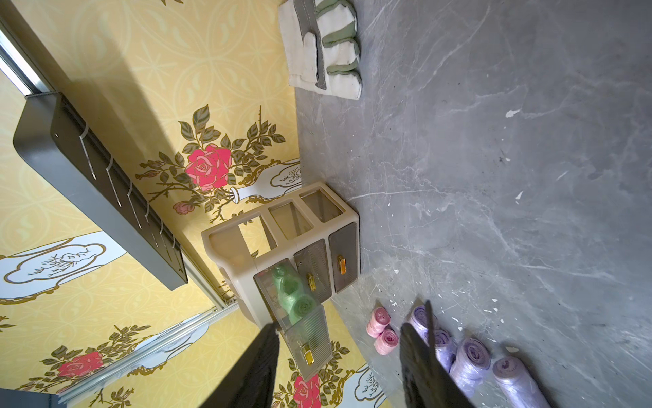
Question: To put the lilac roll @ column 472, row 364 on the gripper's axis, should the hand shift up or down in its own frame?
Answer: In the tool frame, pointing straight at the lilac roll @ column 472, row 364 requires the gripper to move down.

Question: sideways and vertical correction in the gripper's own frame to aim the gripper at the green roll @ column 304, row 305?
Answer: The in-plane displacement from the gripper axis to the green roll @ column 304, row 305 amounts to 0.046 m to the left and 0.197 m down.

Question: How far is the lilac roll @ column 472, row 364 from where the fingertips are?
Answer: Measured at the fingertips, my distance to the lilac roll @ column 472, row 364 is 0.298 m.

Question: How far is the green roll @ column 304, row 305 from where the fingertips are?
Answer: Measured at the fingertips, my distance to the green roll @ column 304, row 305 is 0.275 m.

